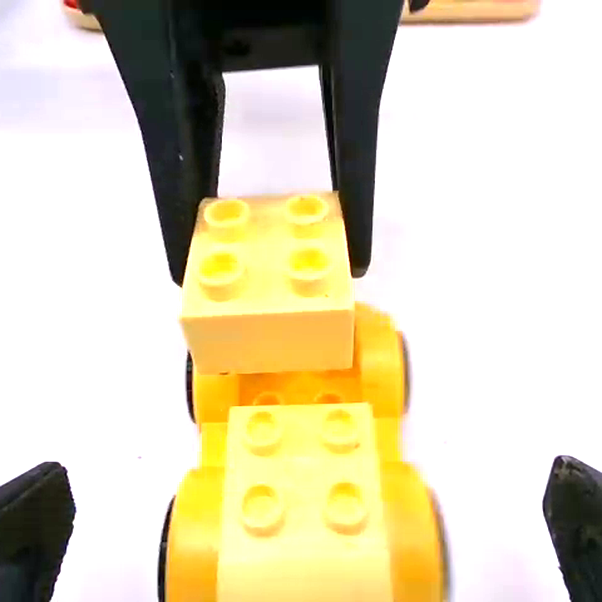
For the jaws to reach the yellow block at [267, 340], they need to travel 0 inches left, 1 inch up and 0 inches forward.
